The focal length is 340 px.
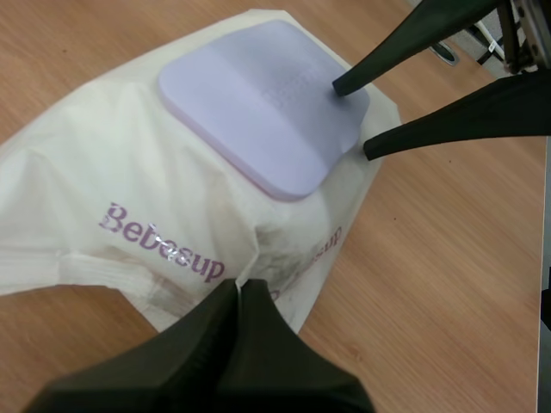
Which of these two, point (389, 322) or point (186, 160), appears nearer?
point (186, 160)

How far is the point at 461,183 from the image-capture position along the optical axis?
333 mm

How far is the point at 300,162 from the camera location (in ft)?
0.44

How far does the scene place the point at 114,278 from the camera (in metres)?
0.13

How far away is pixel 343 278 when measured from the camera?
0.676 ft

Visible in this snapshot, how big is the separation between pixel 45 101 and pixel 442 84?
463 mm

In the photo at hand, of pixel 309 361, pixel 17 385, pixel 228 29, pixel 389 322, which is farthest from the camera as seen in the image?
pixel 389 322

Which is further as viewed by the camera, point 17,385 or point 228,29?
point 228,29

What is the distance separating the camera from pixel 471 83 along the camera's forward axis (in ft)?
1.70

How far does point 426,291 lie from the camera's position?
0.23 m

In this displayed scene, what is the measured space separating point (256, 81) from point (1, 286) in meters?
0.13

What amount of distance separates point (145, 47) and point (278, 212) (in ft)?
0.62

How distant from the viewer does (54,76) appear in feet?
0.63

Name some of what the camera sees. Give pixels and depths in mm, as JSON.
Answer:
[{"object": "lid", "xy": [257, 113], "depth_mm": 136}, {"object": "desk", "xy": [448, 284], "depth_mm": 244}]

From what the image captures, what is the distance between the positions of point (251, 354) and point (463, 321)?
213mm

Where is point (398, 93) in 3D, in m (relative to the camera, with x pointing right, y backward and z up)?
(0.134, -0.382, 0.129)

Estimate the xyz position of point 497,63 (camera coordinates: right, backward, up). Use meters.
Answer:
(0.385, -0.591, 0.255)

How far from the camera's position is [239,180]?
122mm
